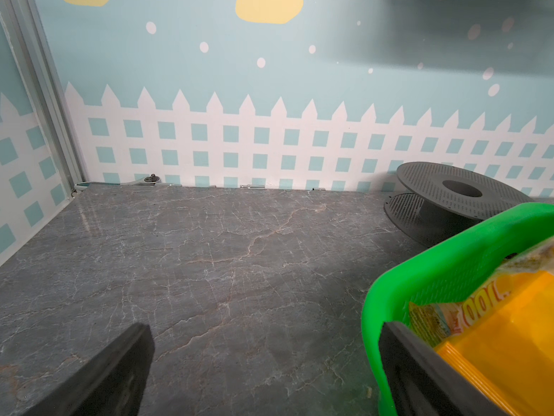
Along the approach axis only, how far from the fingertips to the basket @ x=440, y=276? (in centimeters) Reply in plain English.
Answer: Ignoring sideways offset, the basket @ x=440, y=276 is ahead of the fingertips along the approach axis by 8.4 centimeters.
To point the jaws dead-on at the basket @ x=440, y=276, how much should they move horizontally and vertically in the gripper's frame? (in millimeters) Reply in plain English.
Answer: In the tool frame, pointing the fingers straight at the basket @ x=440, y=276 calls for a shift of 144 millimeters right and 48 millimeters down.
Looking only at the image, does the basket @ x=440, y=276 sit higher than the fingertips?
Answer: Yes.
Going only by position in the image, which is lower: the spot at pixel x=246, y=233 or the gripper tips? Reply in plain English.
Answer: In the image, the gripper tips appear lower than the spot at pixel x=246, y=233.
